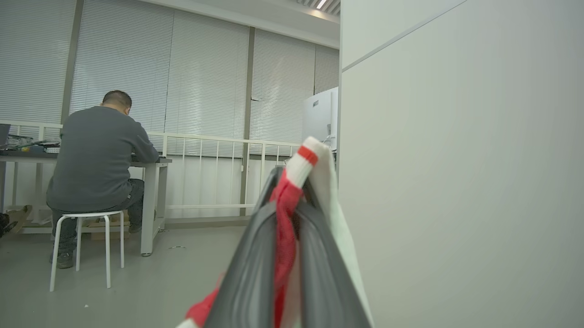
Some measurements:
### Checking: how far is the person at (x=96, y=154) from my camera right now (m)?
1.221 m

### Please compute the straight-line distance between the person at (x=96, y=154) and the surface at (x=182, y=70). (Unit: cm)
154.2 cm

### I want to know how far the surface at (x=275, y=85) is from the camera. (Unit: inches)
107.3 in

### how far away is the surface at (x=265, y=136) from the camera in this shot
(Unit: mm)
2645 mm

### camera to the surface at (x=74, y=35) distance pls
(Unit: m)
2.007 m

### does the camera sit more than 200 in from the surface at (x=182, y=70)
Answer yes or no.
no

